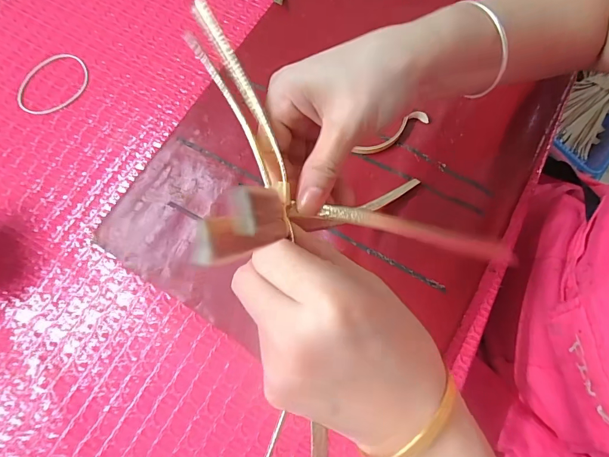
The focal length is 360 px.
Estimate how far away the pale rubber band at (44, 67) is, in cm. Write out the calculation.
Edges: (20, 109), (84, 63)
Real size ≈ 8.2 cm
Apparent size = sqrt((84 - 20)^2 + (109 - 63)^2) = 79 px
Depth = focal length * real size / apparent size = 360 * 8.2 / 79 = 37.4 cm
